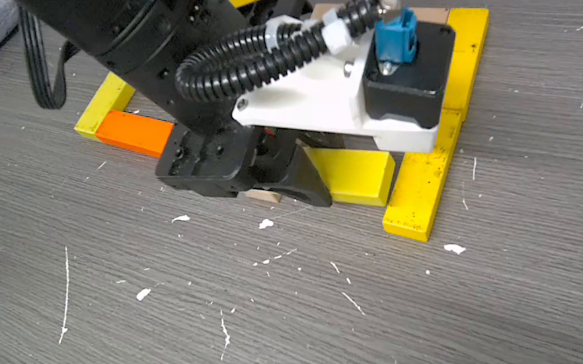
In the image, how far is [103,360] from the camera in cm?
32.8

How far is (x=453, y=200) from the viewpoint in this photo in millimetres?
278

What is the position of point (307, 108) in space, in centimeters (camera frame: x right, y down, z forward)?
(0.8, -2.8, 18.5)

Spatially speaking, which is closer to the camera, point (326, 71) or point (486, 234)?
point (326, 71)

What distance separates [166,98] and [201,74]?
33 mm

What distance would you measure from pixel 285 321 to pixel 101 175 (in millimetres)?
227

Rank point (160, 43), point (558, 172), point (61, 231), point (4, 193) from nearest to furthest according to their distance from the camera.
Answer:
point (160, 43), point (558, 172), point (61, 231), point (4, 193)

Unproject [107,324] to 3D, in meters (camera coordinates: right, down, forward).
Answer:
(-0.134, 0.100, 0.341)

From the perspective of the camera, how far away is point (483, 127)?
0.962 ft

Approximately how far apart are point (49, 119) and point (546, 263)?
1.551ft

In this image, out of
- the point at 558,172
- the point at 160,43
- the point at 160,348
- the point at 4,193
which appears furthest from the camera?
the point at 4,193

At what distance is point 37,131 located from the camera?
0.484m

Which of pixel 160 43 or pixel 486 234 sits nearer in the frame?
pixel 160 43

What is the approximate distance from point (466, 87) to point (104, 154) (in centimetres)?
32.0

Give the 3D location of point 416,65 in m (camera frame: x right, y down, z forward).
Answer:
(0.048, -0.041, 0.165)

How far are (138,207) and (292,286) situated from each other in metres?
0.160

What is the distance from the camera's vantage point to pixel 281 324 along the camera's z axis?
28.7 centimetres

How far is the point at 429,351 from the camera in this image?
0.795 ft

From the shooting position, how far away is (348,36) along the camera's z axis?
150 millimetres

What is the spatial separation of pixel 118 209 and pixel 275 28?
26.3 centimetres

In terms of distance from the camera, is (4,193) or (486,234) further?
(4,193)

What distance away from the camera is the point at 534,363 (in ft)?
0.716

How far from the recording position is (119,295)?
349 mm
